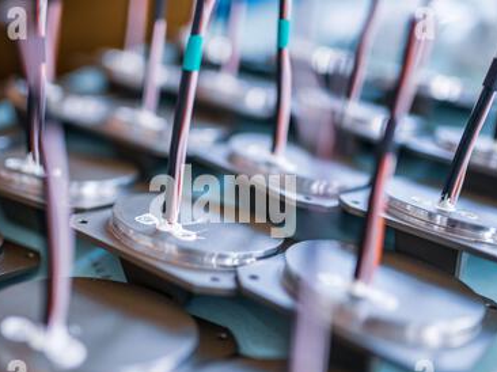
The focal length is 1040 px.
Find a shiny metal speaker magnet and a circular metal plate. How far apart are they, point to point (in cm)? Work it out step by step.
Shiny metal speaker magnet: at (384, 306), depth ~ 21.6 cm
Circular metal plate: at (107, 338), depth ~ 21.5 cm
Offset in the image plane ~ 5.8 cm
Depth offset = 21.6 - 21.5 = 0.1 cm
Distance = sqrt(offset in the image plane**2 + depth offset**2) = sqrt(5.8**2 + 0.1**2) = 5.8 cm
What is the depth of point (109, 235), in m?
0.251
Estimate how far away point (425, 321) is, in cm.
21.2
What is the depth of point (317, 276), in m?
0.225
